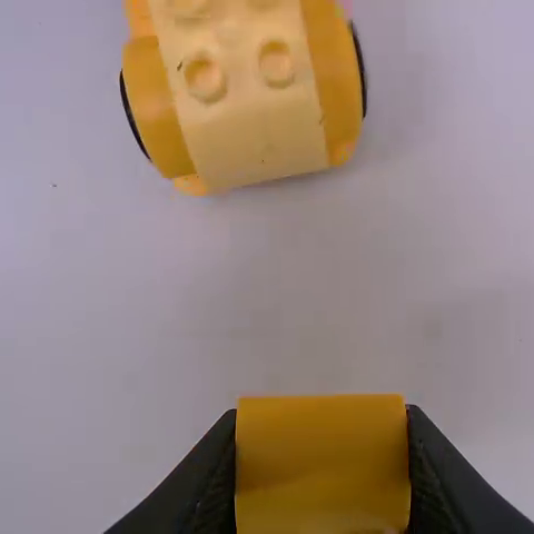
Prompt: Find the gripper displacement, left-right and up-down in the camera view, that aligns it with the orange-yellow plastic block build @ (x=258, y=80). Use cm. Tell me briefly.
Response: You'd go 1.4 cm left and 6.9 cm up.

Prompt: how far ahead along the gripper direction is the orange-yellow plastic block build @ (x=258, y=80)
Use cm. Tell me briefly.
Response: 3.2 cm forward.

